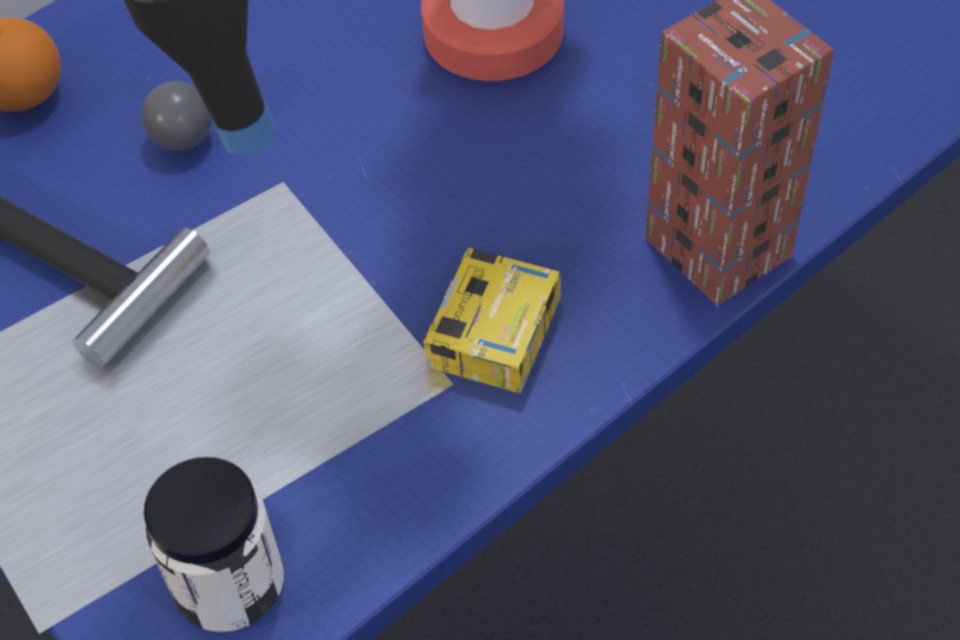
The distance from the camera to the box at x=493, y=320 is 0.992 meters.
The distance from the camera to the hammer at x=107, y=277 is 1.033 meters.
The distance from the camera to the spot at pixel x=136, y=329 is 1.023 meters.
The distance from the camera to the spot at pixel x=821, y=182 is 1.090 meters.
